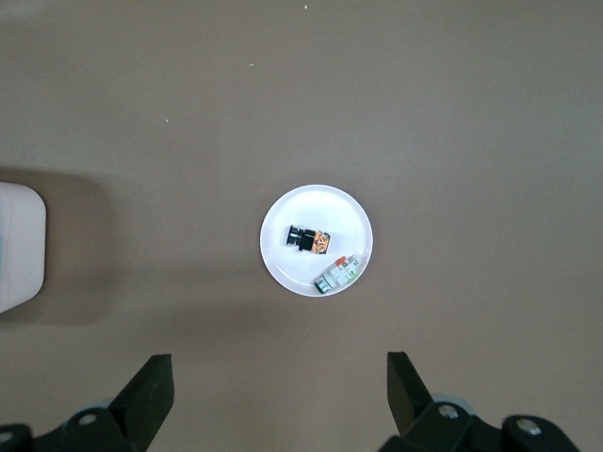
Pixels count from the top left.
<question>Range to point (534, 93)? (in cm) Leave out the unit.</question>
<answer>59.9</answer>
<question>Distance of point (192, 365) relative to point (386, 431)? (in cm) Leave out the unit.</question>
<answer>35.8</answer>
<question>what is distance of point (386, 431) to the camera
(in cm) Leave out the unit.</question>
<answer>63.5</answer>
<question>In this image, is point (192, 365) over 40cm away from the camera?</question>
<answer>Yes</answer>
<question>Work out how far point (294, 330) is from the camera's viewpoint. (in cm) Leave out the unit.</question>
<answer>62.3</answer>
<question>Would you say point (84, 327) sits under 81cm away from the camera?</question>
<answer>Yes</answer>
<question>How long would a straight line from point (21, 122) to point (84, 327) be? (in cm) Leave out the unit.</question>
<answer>35.6</answer>
